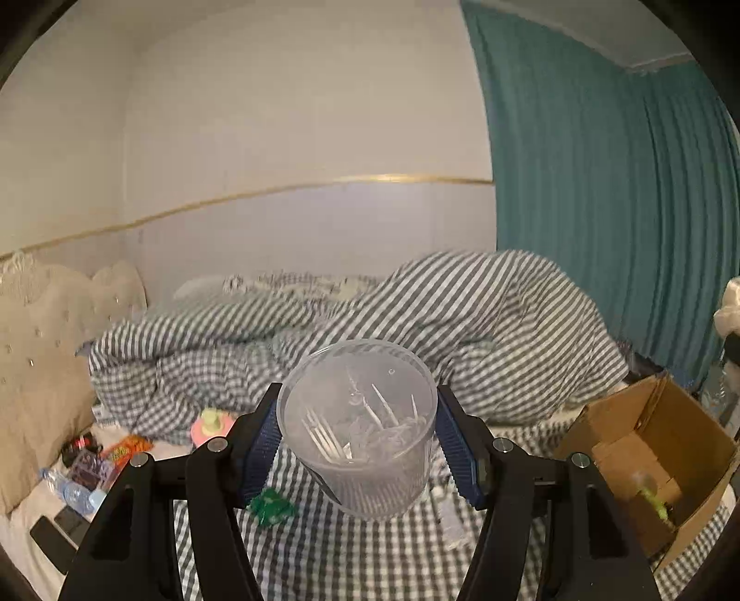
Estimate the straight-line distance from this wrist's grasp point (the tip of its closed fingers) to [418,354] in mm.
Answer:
363

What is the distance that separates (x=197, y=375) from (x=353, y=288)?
1.598ft

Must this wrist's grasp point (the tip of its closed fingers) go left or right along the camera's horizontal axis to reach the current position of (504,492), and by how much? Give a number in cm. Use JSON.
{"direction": "right", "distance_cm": 3.7}

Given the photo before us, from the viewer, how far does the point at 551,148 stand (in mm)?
1119

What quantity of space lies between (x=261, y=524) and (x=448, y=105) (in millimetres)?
1638

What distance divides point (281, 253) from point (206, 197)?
52.2 centimetres

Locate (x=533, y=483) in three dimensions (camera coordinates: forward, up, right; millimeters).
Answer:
(55, -44, 46)

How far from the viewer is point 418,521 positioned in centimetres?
35.1

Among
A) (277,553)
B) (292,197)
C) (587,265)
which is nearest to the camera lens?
(277,553)

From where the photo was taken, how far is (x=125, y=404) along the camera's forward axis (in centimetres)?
44.0

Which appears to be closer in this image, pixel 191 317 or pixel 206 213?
pixel 191 317

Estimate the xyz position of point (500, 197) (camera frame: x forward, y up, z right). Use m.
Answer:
(1.233, 0.604, 0.718)

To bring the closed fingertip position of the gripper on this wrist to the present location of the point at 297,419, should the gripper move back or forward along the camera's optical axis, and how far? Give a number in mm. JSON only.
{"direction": "back", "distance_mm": 38}

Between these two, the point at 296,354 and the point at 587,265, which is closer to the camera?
the point at 296,354

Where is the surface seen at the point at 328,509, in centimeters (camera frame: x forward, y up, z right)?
(38.8, -31.5, -5.0)

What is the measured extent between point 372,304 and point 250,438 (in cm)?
39.9

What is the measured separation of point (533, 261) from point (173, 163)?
168.6 cm

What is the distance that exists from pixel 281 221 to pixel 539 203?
1.356 meters

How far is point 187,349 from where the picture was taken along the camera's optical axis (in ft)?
1.718

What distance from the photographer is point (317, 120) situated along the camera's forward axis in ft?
3.607

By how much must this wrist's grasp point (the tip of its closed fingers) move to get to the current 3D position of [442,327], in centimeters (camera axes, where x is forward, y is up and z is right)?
(34.0, 1.6, 14.2)

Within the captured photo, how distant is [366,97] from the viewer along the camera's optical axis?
3.460 feet

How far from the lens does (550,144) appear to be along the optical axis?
111.0cm

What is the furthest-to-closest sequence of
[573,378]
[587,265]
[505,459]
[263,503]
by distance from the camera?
1. [587,265]
2. [573,378]
3. [263,503]
4. [505,459]

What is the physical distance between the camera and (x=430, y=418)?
0.291 feet

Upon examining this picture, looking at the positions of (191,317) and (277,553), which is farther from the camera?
(191,317)

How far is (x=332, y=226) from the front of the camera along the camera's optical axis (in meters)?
1.267
